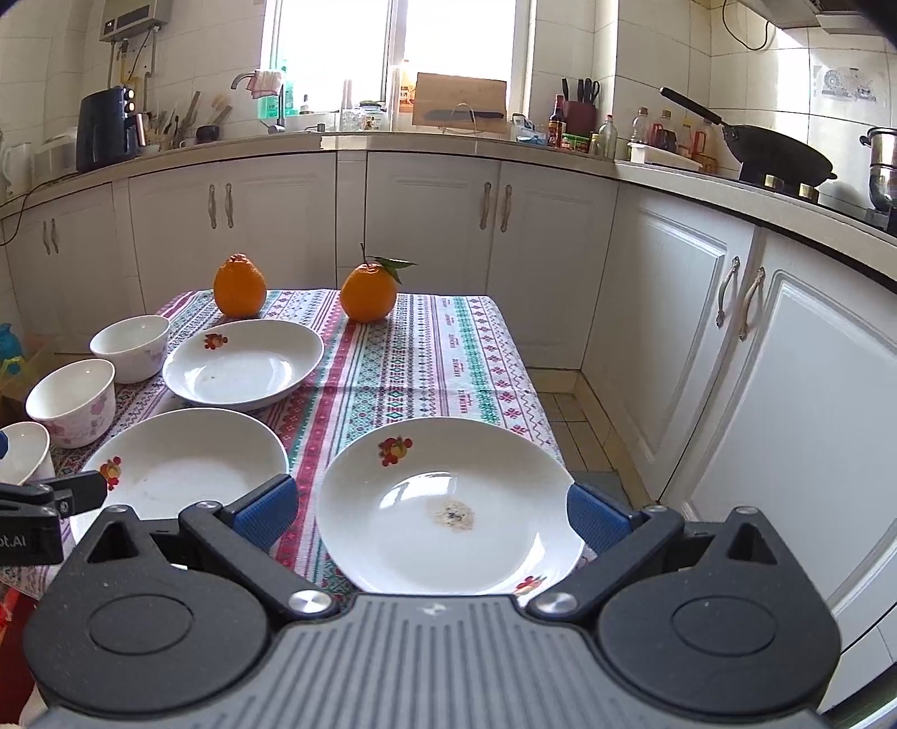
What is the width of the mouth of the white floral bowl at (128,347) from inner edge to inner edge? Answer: 10.2 centimetres.
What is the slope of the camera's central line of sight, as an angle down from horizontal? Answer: 28°.
